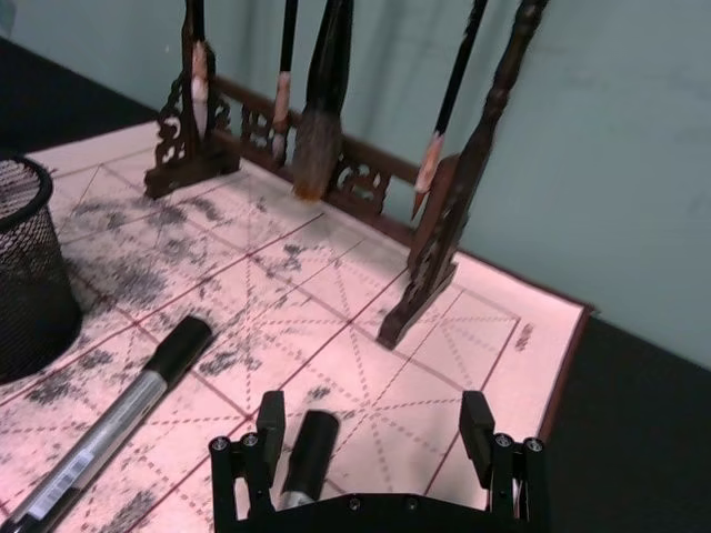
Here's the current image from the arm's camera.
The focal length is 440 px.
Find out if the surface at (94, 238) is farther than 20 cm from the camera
yep
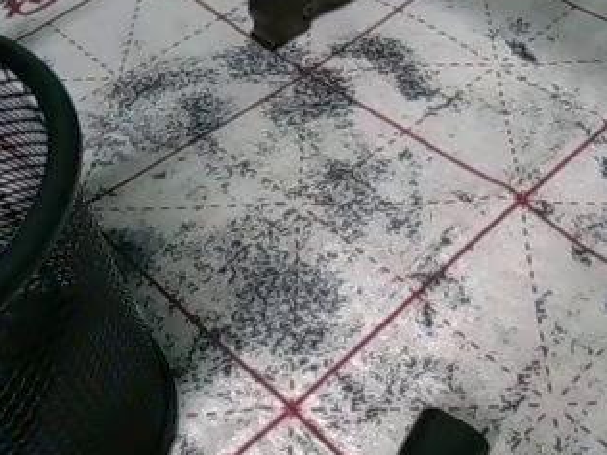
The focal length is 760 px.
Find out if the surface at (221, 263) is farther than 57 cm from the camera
nope
